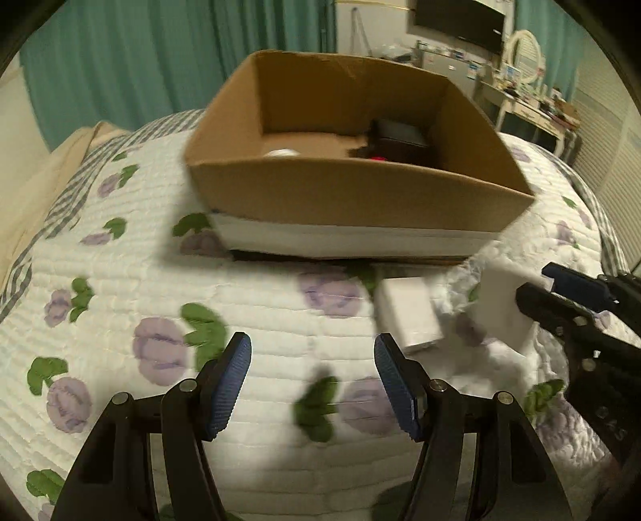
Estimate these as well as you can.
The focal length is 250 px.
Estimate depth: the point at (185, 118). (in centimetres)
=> 33.8
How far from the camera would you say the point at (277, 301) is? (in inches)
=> 6.5
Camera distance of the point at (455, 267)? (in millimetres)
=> 196
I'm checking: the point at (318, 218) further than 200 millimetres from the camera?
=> nope
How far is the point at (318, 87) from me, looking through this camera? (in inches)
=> 8.3
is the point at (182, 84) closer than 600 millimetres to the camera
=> nope
